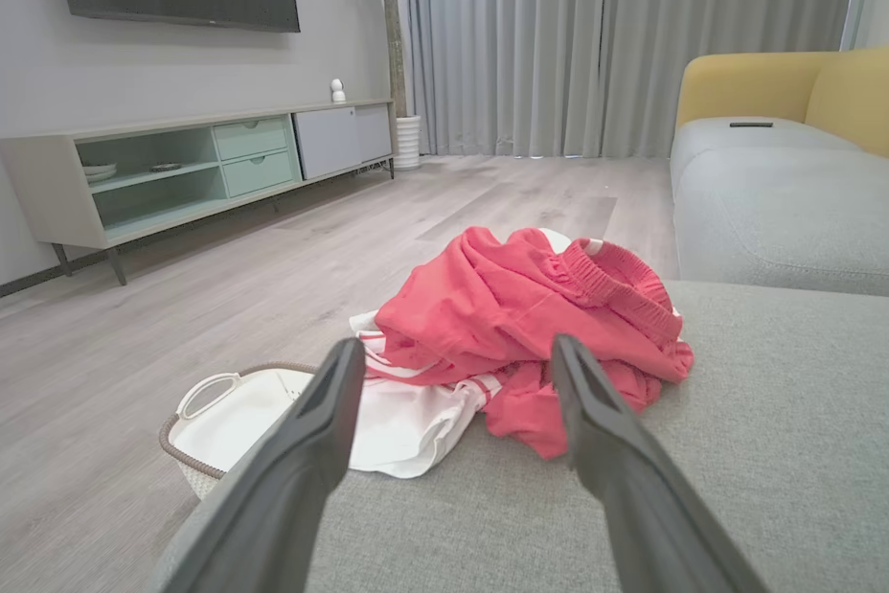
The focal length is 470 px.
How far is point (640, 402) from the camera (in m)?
0.287
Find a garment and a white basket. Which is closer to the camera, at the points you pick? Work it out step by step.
Garment: pixel (478, 311), depth ≈ 27.7 cm
White basket: pixel (210, 434), depth ≈ 72.4 cm
Depths: 27.7 < 72.4
Answer: garment
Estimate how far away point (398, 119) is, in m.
3.367
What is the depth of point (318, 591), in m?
0.227
